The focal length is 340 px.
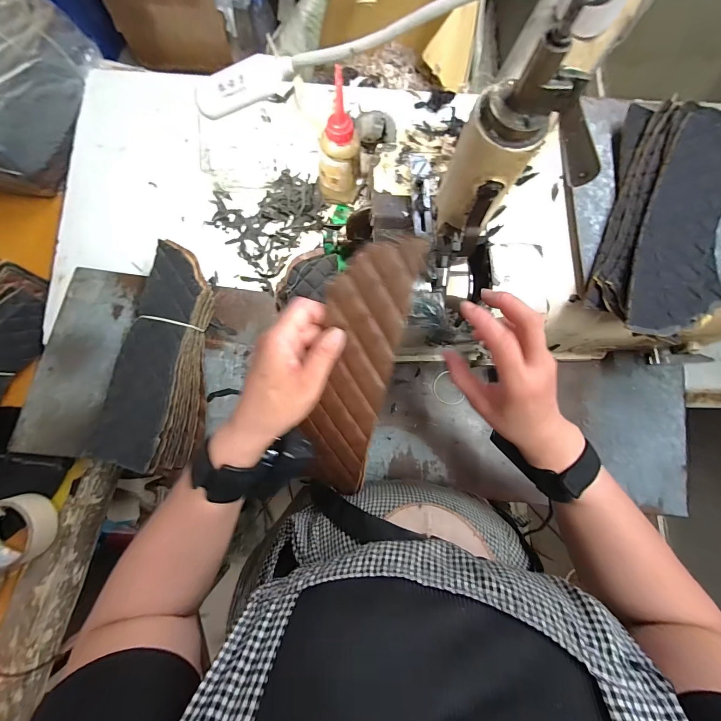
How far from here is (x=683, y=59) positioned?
0.647 m

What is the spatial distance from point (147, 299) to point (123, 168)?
0.240m

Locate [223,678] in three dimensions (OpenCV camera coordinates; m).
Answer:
(-0.070, 0.163, 0.174)

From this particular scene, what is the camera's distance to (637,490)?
0.463 m

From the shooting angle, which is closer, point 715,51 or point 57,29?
point 57,29

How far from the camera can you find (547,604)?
8.01 inches

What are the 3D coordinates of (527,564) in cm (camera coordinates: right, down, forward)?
(15.5, 18.9, 31.6)

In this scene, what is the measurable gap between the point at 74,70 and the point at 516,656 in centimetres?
84.4

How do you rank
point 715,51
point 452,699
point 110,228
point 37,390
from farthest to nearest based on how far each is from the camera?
point 715,51 > point 110,228 > point 37,390 > point 452,699

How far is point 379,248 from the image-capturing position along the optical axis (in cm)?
26.5

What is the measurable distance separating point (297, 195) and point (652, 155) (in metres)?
0.426

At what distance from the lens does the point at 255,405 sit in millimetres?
251

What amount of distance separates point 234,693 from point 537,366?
0.899ft

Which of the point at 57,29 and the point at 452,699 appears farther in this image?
the point at 57,29

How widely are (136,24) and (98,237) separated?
4.243 feet

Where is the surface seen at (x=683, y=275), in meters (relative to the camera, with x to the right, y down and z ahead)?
(0.310, -0.082, 0.327)

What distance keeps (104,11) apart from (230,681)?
1.995 metres

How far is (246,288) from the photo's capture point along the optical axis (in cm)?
49.4

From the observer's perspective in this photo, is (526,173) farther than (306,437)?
Yes

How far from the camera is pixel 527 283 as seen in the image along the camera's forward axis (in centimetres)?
36.6

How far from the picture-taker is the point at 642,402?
0.481m

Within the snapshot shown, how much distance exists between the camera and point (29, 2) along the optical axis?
1.558 feet

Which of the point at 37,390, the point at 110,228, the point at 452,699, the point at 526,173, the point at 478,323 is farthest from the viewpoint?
the point at 110,228
